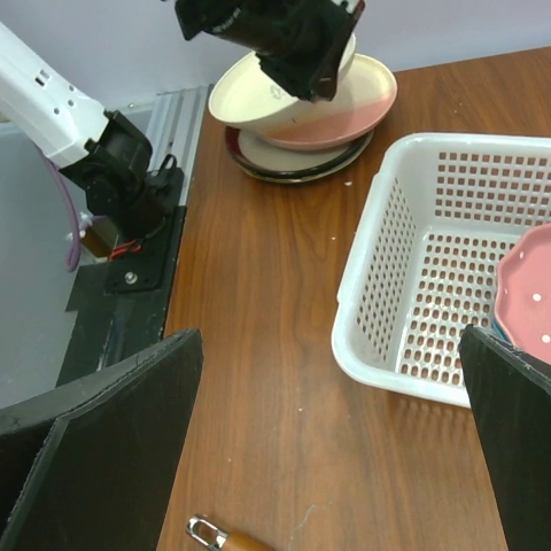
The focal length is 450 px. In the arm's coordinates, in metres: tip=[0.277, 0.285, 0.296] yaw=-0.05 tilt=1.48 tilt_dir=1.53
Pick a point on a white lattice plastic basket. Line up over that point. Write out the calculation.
White lattice plastic basket: pixel (454, 198)
Spot straight below the gripper: (381, 490)
Error right in the picture ≈ 0.096 m
Error up in the picture ≈ 0.274 m
Picture right, in the arm's axes = (cos(yaw), sin(yaw)) = (cos(-0.05), sin(-0.05)) = (0.999, -0.050)
Picture up, in the arm's axes = (-sin(yaw), cos(yaw)) = (0.050, 0.999)
Move = error right * picture right + error up * picture up = 0.096 * (0.999, -0.050) + 0.274 * (0.050, 0.999) = (0.110, 0.269) m
New position = tip + move = (0.277, 0.285) + (0.110, 0.269) = (0.387, 0.554) m
Distance to move = sqrt(0.110^2 + 0.269^2) = 0.291 m
Already lined up (within 0.02 m)? 0.291 >= 0.02, so no
